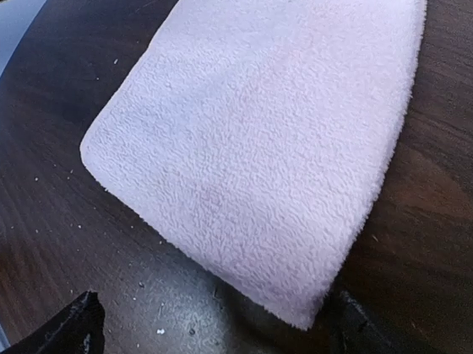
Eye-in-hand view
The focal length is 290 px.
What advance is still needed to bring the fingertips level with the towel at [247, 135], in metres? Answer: Approx. 0.050 metres.
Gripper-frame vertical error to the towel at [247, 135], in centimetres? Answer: 4.7 centimetres up.
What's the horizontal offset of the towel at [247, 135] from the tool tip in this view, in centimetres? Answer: 1.3 centimetres to the right.
